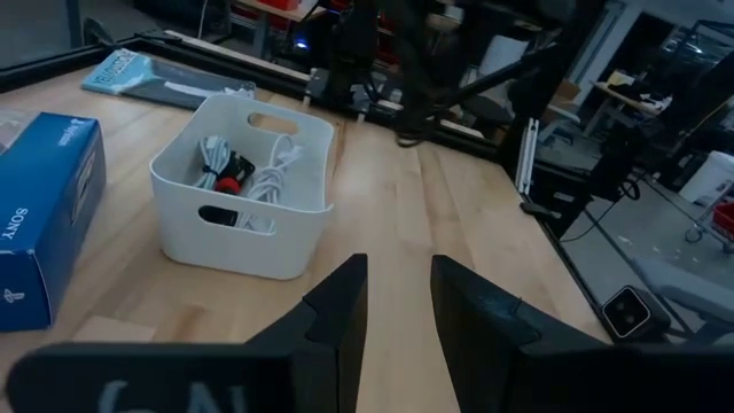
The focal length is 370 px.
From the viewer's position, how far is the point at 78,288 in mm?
254

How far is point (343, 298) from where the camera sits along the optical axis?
0.075 metres

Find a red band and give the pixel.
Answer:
[228,185]

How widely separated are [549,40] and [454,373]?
0.697 metres

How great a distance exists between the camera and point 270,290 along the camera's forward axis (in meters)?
0.306

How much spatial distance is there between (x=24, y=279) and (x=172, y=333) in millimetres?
86

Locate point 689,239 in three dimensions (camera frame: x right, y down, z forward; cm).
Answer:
(241.7, 22.1, 277.2)

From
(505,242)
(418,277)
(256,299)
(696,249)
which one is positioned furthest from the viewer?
(696,249)

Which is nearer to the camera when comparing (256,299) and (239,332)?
(239,332)

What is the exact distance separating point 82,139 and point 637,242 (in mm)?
3041

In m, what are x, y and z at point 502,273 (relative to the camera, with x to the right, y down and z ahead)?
(0.156, 0.075, 0.434)

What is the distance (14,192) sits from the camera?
223 mm

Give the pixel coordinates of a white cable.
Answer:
(273, 178)

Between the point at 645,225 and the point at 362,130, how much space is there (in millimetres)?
3003

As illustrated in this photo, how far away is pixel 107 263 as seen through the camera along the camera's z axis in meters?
0.278

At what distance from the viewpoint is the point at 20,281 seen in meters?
0.204

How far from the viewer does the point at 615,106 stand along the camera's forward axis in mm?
3599

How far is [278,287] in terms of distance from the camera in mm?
311

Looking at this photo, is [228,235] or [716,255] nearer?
[228,235]
